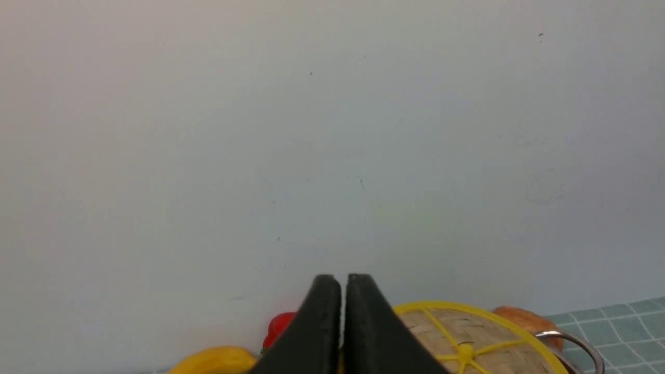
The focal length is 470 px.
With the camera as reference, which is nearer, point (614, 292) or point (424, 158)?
point (424, 158)

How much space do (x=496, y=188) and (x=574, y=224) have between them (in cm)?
14.0

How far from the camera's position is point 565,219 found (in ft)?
2.083

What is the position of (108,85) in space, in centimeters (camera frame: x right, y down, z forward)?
(-21.5, -10.3, 45.0)

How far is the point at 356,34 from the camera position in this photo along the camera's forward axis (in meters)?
0.480

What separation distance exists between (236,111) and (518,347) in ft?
1.240

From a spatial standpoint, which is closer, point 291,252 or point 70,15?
point 70,15

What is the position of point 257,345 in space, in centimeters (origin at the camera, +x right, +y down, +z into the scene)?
(-10.0, 19.6, 60.6)

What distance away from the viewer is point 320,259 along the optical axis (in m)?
0.577

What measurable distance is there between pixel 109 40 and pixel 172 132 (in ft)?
0.327

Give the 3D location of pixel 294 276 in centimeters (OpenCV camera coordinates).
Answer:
(-5.0, 10.3, 57.8)

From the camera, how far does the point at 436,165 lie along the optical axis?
1.839ft

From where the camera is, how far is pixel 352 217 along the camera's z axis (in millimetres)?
564

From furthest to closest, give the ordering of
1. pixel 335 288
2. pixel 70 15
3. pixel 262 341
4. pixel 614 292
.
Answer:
pixel 614 292
pixel 262 341
pixel 70 15
pixel 335 288

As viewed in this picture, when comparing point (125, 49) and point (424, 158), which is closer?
point (125, 49)

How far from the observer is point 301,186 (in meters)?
0.533

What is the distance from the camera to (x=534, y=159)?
1.924 ft

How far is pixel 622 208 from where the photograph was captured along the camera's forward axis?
0.649 m

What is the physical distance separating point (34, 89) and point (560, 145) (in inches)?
22.86

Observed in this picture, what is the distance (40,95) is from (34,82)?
0.013m

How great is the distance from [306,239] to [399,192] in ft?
0.411

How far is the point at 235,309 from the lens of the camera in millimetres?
579

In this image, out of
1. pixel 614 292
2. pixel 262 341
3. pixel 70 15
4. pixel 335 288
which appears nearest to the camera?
pixel 335 288
